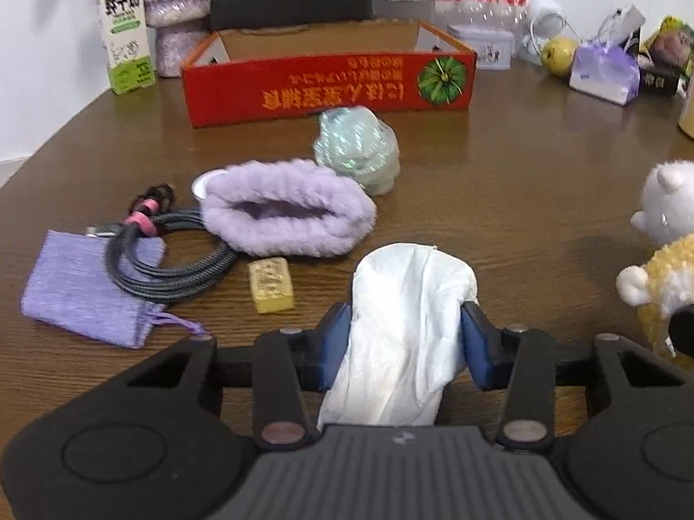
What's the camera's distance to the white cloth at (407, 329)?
13.8 cm
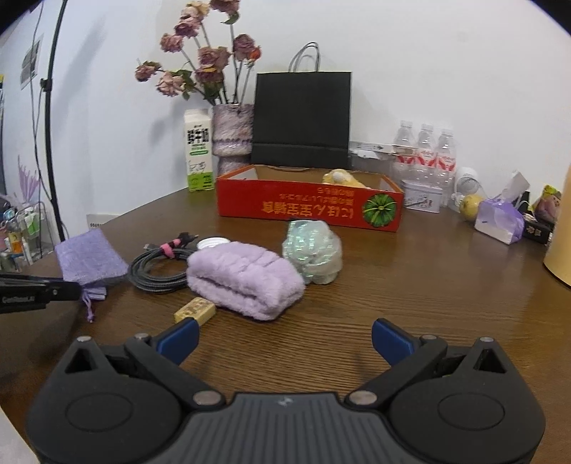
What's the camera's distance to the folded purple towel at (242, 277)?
21.1 cm
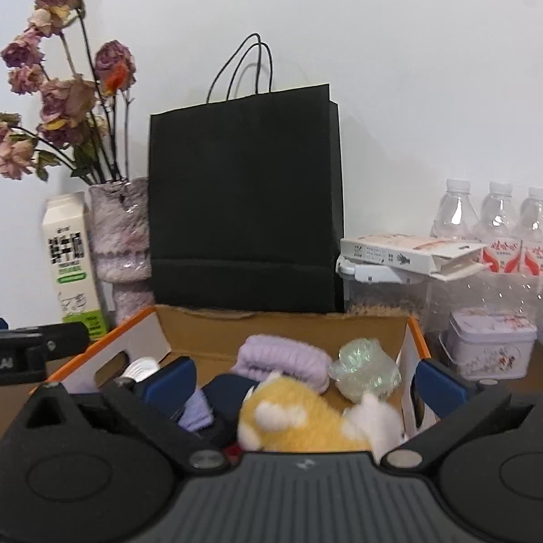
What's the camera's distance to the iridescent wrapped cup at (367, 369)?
31.2 cm
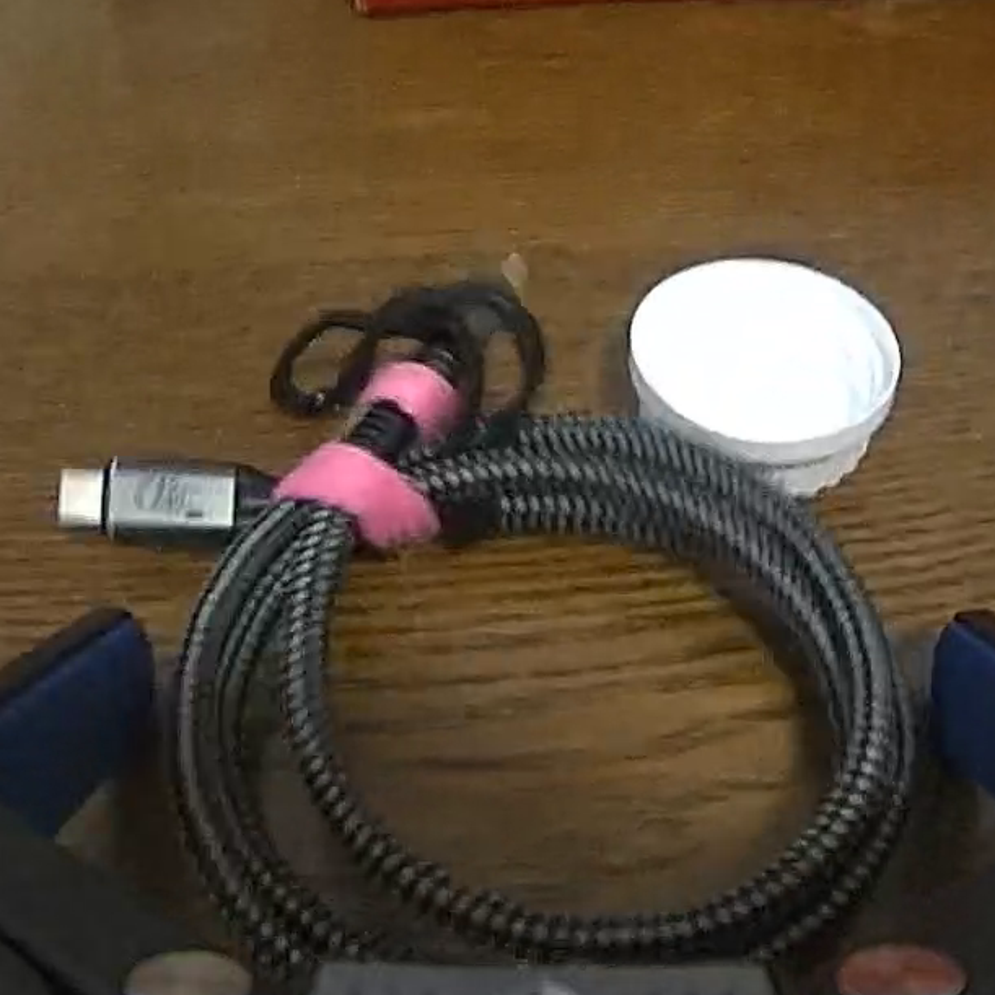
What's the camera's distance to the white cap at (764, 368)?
18.1 cm
